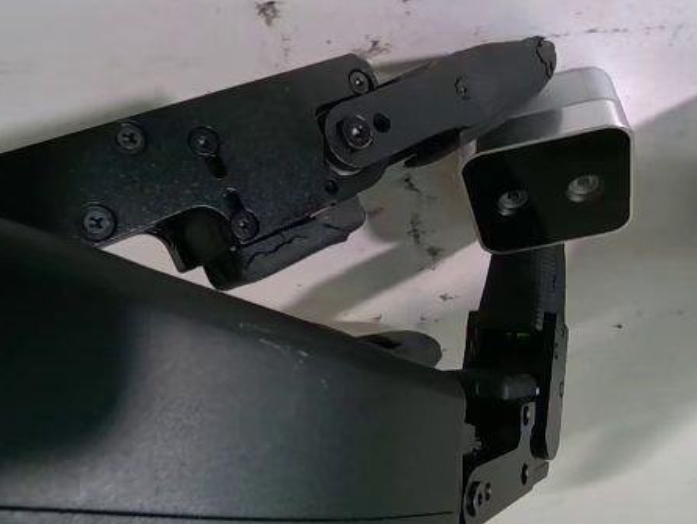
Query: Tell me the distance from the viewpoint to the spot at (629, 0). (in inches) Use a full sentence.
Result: The spot at (629, 0) lies at roughly 5.0 inches from the camera.
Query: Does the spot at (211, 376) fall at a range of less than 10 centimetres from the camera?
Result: yes
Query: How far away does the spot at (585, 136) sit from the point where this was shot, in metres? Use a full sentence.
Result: The range from the camera to the spot at (585, 136) is 0.123 metres.
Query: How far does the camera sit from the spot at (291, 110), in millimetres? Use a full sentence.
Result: The spot at (291, 110) sits 92 millimetres from the camera.
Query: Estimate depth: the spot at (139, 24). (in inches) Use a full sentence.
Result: The distance from the camera to the spot at (139, 24) is 5.5 inches.
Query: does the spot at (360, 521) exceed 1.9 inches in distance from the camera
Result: yes
